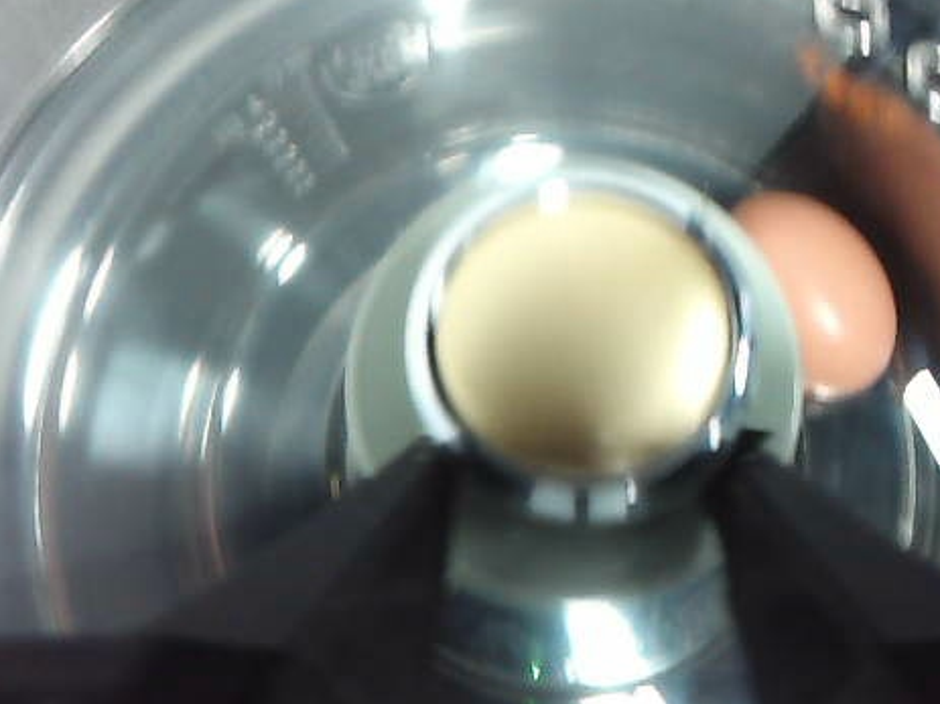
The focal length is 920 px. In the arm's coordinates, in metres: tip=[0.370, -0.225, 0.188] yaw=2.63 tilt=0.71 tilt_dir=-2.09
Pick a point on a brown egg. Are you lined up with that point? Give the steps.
Brown egg: at (819, 297)
Spot straight below the gripper: (583, 457)
Error right in the picture ~ 0.058 m
Error up in the picture ~ 0.050 m
Picture right, in the arm's axes = (cos(yaw), sin(yaw)) = (cos(2.63), sin(2.63)) = (-0.872, 0.490)
Picture up, in the arm's axes = (-sin(yaw), cos(yaw)) = (-0.490, -0.872)
Move = error right * picture right + error up * picture up = 0.058 * (-0.872, 0.490) + 0.050 * (-0.490, -0.872) = (-0.075, -0.015) m
Goal = tip + move = (0.370, -0.225) + (-0.075, -0.015) = (0.295, -0.240) m
Length of the move = sqrt((-0.075)**2 + (-0.015)**2) = 0.076 m
Lined up (within 0.02 m)? 0.076 >= 0.02, so no
